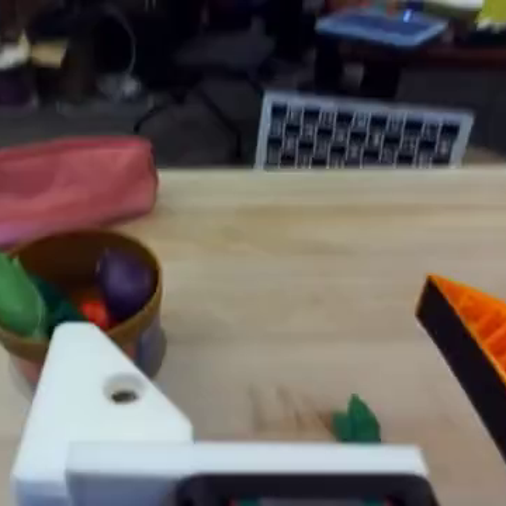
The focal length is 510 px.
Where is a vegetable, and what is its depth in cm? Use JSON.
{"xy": [125, 281], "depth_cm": 41.3}
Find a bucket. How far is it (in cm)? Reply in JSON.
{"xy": [59, 257], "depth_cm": 47.3}
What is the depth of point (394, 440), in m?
0.405
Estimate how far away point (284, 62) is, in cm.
338.1
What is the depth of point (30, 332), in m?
0.380
